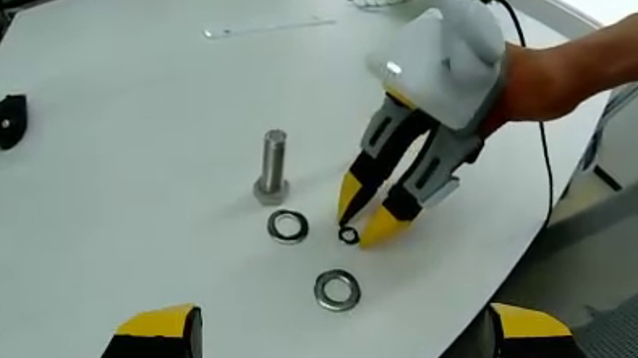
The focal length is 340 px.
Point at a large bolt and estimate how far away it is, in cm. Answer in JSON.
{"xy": [271, 187], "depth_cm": 30.2}
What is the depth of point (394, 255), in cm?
28.9
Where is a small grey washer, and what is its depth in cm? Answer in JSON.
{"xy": [327, 276], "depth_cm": 26.2}
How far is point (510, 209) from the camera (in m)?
0.36
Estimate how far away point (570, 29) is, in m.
2.03
